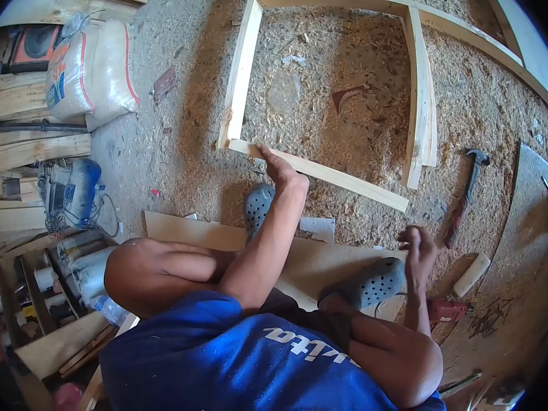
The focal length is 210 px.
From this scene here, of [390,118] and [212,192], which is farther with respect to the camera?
[212,192]

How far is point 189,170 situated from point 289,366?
0.740 meters

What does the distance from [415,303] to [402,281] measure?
4.99 inches

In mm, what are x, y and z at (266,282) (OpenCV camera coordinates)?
(-13, 142, 368)

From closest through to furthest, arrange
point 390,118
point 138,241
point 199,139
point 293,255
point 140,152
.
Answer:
point 138,241 < point 390,118 < point 293,255 < point 199,139 < point 140,152

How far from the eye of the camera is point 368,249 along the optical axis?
1.764ft

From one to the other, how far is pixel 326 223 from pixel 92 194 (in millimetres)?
1473

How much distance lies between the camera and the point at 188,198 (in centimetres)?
78.6

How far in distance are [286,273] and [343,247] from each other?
22.6 centimetres

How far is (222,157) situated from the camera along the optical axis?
67.7cm

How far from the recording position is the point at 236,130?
0.530 m

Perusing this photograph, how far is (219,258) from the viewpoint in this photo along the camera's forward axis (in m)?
0.449

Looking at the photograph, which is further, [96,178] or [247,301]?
[96,178]

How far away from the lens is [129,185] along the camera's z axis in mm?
973

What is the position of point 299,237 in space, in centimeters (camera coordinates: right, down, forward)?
(7.6, 9.4, 61.8)

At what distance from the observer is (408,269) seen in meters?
0.350

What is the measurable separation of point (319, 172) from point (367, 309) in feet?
1.599

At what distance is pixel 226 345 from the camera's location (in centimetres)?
19.2

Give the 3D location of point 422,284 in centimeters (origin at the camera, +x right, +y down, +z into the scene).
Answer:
(31.3, 16.4, 33.4)

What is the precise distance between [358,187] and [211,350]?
14.68 inches

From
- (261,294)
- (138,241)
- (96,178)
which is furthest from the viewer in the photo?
(96,178)

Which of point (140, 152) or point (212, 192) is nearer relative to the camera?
point (212, 192)

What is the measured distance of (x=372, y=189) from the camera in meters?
0.391
